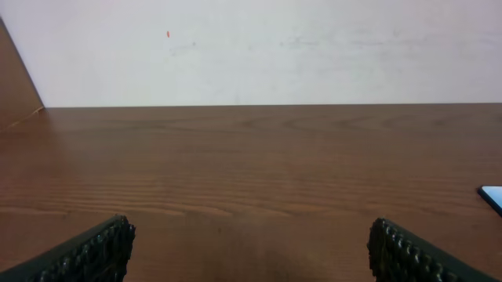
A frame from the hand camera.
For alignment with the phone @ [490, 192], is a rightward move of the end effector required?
yes
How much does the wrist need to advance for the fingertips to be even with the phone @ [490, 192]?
20.1 centimeters
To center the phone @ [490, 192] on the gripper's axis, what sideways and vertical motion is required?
31.6 centimeters to the right / 13.6 centimeters down
